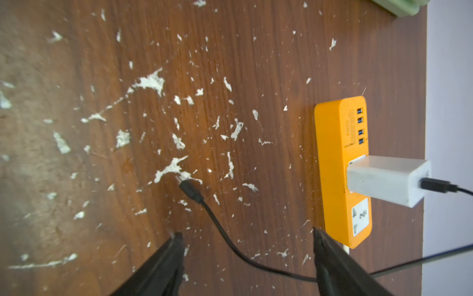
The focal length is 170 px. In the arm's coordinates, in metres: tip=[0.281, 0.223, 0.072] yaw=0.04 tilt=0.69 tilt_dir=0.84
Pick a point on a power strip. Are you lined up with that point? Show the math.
Power strip: at (340, 116)
Spot straight below the gripper: (215, 213)
Error right in the picture ≈ 0.119 m
Error up in the picture ≈ 0.082 m
Picture right, in the arm's axes = (cos(yaw), sin(yaw)) = (cos(0.04), sin(0.04)) = (0.999, 0.040)
Picture up, in the arm's axes = (-sin(yaw), cos(yaw)) = (-0.040, 0.999)
Move = error right × picture right + error up × picture up = 0.119 × (0.999, 0.040) + 0.082 × (-0.040, 0.999) = (0.116, 0.087) m
Goal = tip + move = (0.281, 0.223) + (0.116, 0.087) = (0.397, 0.310) m
Length of the move = √(0.116² + 0.087²) = 0.145 m
Lined up (within 0.02 m)? 0.145 ≥ 0.02, so no
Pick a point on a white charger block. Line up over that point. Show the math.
White charger block: at (383, 178)
Spot straight below the gripper: (215, 213)
Error right in the picture ≈ 0.133 m
Error up in the picture ≈ 0.027 m
Picture right, in the arm's axes = (cos(yaw), sin(yaw)) = (cos(0.04), sin(0.04)) = (0.999, 0.040)
Picture up, in the arm's axes = (-sin(yaw), cos(yaw)) = (-0.040, 0.999)
Move = error right × picture right + error up × picture up = 0.133 × (0.999, 0.040) + 0.027 × (-0.040, 0.999) = (0.132, 0.032) m
Goal = tip + move = (0.281, 0.223) + (0.132, 0.032) = (0.413, 0.255) m
Length of the move = √(0.132² + 0.032²) = 0.136 m
Already lined up (within 0.02 m)? 0.136 ≥ 0.02, so no
